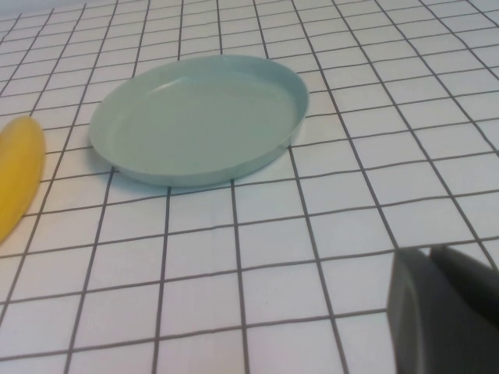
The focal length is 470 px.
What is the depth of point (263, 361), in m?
0.248
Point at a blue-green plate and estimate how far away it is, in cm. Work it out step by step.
Pixel: (199, 118)
Endpoints: (91, 143), (308, 100)
Span in the image = sqrt((308 - 91)^2 + (143 - 100)^2) = 221 px
Physical span ≈ 18.3 cm
Depth = focal length * physical span / span in the image = 470 * 18.3 / 221 = 38.9 cm
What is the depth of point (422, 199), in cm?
32.4
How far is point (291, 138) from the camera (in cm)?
37.0
